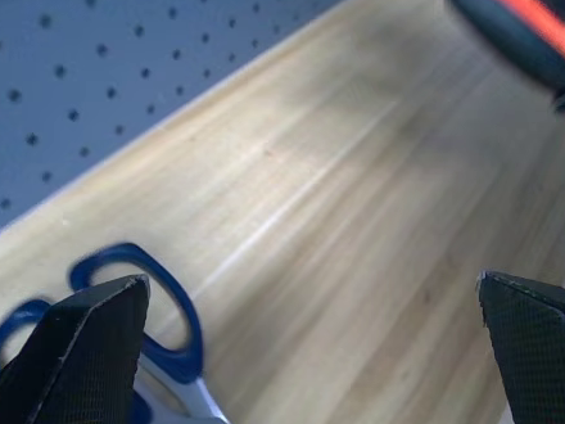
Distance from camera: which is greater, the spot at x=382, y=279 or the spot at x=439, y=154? The spot at x=439, y=154, by depth.
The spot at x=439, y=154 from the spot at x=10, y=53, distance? Roughly 23.4 centimeters.
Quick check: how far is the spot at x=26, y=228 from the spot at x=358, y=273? Looks like 16.6 centimeters.
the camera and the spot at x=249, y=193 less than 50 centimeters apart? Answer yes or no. yes
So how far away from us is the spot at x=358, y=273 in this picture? Roughly 25.0 centimeters from the viewpoint.
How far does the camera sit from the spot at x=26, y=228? It's roughly 24.7 centimeters from the lens.
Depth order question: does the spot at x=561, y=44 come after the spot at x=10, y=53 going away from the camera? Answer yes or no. no
